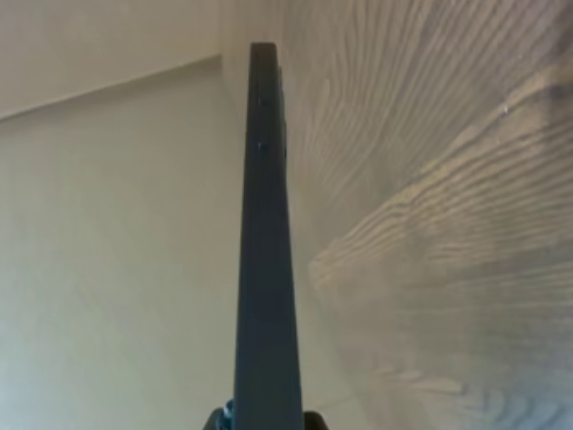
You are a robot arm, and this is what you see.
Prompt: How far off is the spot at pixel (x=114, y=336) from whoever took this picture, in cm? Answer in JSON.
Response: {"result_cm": 86.2}

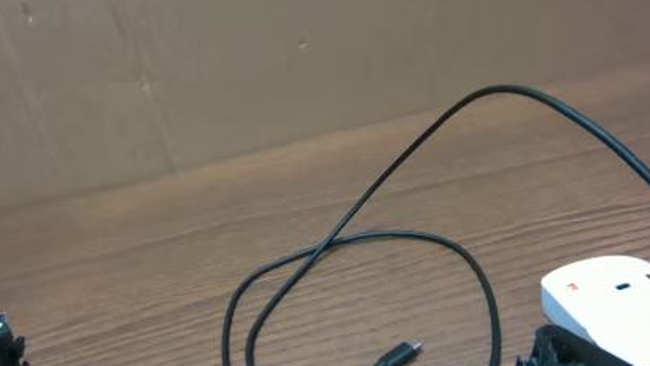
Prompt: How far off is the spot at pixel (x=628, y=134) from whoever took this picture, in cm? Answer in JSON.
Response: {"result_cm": 48.2}

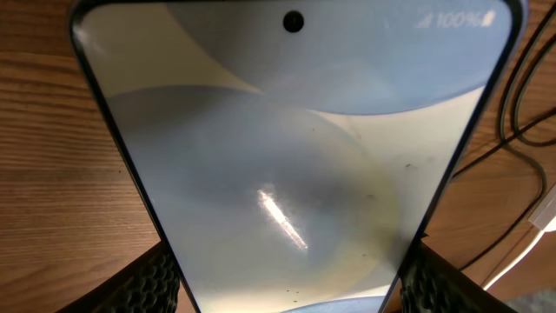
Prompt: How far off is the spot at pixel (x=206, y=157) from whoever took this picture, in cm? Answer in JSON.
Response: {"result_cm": 6.6}

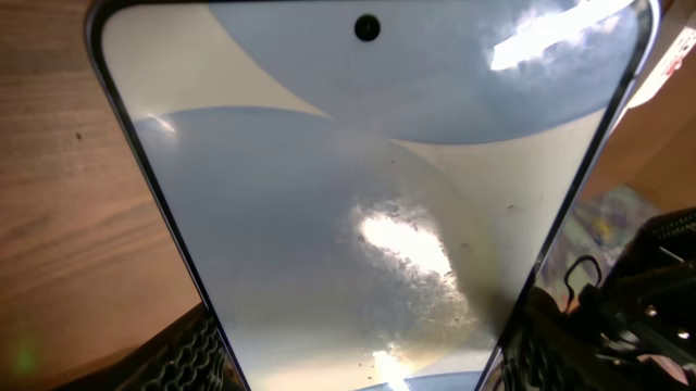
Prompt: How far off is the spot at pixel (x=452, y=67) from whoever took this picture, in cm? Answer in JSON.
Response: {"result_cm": 5.5}

